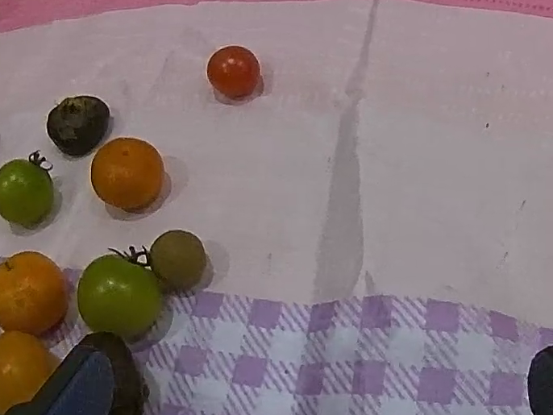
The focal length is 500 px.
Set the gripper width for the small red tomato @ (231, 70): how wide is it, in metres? 0.031 metres
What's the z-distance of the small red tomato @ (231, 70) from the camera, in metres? 0.274 metres
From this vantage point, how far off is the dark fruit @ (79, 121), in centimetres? 26.5 centimetres
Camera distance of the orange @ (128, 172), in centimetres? 22.7 centimetres
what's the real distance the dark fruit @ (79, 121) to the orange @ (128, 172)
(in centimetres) 7.0 centimetres
